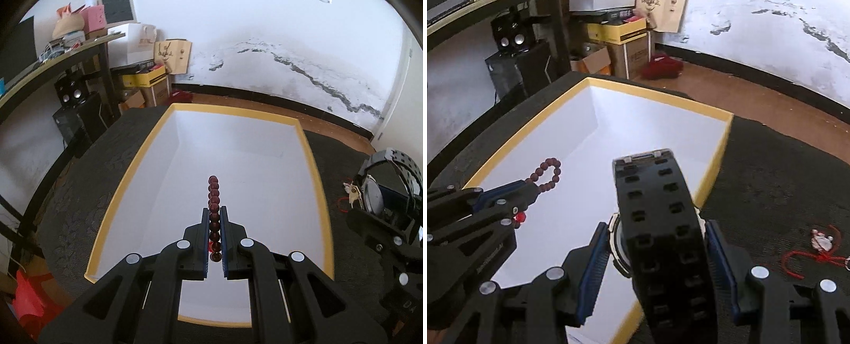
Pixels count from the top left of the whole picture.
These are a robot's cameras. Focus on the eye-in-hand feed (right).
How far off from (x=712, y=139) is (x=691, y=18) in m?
1.430

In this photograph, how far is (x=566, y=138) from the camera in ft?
1.237

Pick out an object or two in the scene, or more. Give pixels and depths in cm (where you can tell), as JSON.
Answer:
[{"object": "black watch", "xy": [663, 237], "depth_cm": 9.0}, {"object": "black desk", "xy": [464, 13]}, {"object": "box", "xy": [721, 148]}, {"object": "red cord charm", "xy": [821, 254]}]

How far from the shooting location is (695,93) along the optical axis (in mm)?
1310

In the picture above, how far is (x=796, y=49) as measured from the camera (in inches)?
41.44

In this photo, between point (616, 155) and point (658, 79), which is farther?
point (658, 79)

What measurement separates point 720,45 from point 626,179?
1598 mm

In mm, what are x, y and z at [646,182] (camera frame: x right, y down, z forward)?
(4, 5, 110)

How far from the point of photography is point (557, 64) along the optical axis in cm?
106.7

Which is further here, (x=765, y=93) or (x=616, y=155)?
(x=765, y=93)

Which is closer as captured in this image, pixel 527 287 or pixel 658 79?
pixel 527 287

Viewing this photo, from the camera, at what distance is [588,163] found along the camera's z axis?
38.3 cm

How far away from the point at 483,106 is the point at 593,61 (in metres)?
0.721

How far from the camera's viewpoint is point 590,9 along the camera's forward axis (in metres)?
1.051

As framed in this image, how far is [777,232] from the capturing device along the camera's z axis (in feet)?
0.919

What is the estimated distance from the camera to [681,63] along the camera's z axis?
1.467 metres

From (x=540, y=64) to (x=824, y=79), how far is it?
1613 millimetres

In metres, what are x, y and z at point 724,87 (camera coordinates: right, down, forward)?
(0.534, -0.530, 1.348)
